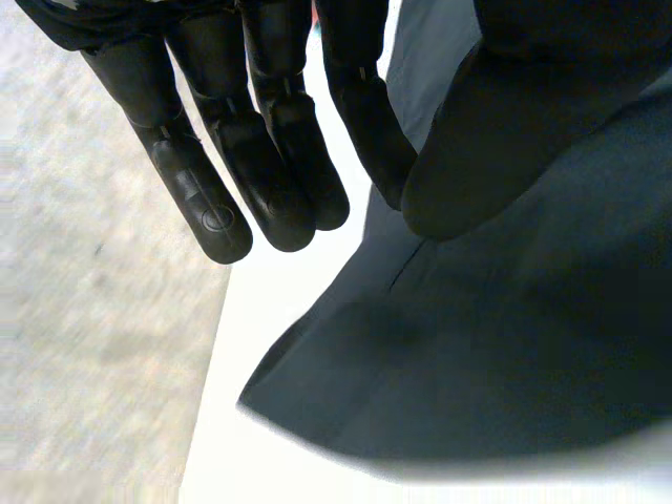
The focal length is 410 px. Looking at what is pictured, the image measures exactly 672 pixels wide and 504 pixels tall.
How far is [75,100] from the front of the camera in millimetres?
561

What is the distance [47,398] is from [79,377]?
0.107 ft

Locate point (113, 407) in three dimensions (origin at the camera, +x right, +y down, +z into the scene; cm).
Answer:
(-24.5, 16.8, 44.9)

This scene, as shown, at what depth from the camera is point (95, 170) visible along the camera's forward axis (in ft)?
1.765

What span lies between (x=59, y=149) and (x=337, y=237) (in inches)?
17.16

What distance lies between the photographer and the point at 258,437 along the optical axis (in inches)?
12.56

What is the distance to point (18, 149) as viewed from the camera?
495 millimetres

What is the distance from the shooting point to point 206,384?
0.506m

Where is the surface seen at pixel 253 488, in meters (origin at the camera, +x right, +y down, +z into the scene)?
(-0.061, 0.169, 0.297)

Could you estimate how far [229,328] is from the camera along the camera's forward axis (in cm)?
49.7

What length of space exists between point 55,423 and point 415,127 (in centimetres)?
45.0

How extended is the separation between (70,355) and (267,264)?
237 millimetres

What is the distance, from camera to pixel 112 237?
0.518 m

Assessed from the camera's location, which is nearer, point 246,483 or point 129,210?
point 246,483

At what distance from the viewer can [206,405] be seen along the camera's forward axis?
1.559ft

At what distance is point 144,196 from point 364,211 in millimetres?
408

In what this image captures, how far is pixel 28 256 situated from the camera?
1.504 ft

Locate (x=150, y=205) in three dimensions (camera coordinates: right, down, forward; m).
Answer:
(-0.255, -0.069, 0.563)

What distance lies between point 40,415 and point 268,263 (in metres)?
0.274

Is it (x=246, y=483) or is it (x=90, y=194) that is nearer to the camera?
(x=246, y=483)
